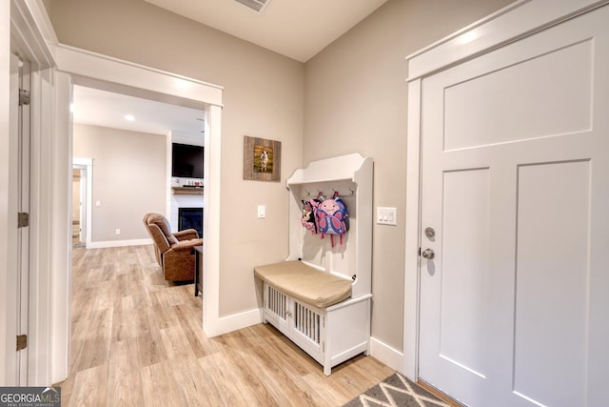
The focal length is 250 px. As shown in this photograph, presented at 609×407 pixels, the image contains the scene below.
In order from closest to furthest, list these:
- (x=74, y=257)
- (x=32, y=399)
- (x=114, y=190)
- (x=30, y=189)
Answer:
1. (x=32, y=399)
2. (x=30, y=189)
3. (x=74, y=257)
4. (x=114, y=190)

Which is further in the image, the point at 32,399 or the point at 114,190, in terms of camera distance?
the point at 114,190

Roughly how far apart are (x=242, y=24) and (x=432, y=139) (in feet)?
5.81

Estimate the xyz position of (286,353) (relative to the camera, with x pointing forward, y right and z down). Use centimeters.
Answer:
(195, -14, 115)

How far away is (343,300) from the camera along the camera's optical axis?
1.76 meters

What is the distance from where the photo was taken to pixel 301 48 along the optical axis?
2.41 metres

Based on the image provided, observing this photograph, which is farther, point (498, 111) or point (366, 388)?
point (366, 388)

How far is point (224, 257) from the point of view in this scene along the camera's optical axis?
2221 millimetres

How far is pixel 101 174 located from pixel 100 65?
5.36 meters

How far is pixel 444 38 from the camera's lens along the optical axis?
1.48 metres

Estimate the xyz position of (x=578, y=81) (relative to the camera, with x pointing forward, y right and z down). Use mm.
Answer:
(1089, 1173, -522)

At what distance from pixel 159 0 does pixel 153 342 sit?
2619mm

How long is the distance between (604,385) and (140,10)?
3.32 meters

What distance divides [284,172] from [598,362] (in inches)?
89.8

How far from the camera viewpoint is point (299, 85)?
2646mm

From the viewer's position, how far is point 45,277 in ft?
4.87

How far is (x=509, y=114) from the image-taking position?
4.18ft

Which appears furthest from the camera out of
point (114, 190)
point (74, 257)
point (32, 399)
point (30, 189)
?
point (114, 190)

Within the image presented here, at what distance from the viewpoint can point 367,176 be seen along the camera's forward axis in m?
1.91

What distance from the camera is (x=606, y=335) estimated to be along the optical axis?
1.02 metres

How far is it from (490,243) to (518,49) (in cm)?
97

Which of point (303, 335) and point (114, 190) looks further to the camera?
point (114, 190)

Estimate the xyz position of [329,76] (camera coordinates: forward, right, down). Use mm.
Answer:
(2346, 233, -1169)
